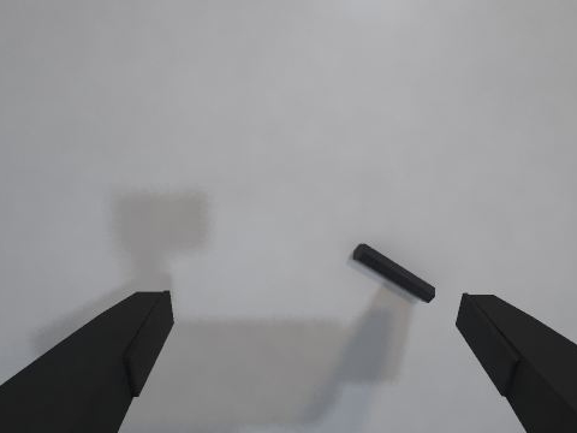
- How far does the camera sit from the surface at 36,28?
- The photo places the surface at 36,28 at a depth of 13.1 cm.
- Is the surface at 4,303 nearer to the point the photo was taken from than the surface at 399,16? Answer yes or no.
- no
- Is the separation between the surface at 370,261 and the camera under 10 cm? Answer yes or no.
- no
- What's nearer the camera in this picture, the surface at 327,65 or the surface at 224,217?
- Comparing the surface at 327,65 with the surface at 224,217, the nearer to the camera is the surface at 327,65.
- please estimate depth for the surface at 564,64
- The distance from the camera to the surface at 564,64 is 13.6 cm.
